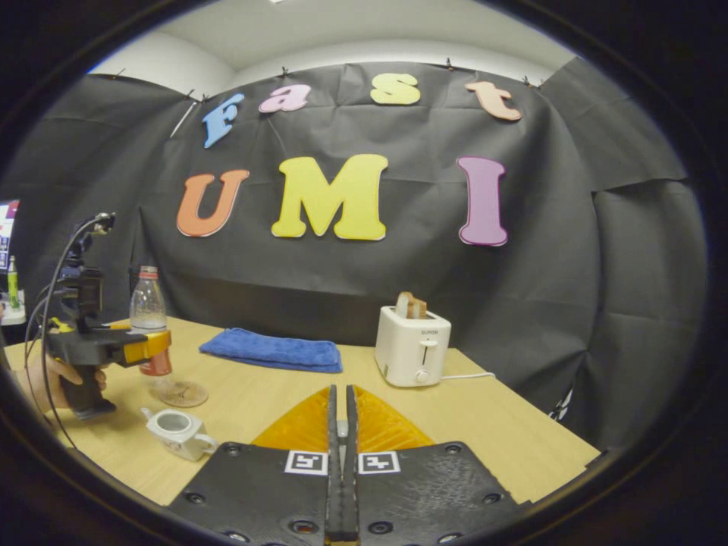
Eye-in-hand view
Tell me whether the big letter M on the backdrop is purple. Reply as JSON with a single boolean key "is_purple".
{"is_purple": false}
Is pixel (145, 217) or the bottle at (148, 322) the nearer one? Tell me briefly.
Pretty sure it's the bottle at (148, 322).
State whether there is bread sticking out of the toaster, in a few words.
Yes, there is bread.
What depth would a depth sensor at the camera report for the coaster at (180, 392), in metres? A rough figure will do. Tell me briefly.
It's about 0.29 metres away.
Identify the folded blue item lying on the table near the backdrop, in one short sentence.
It is a folded blue towel.
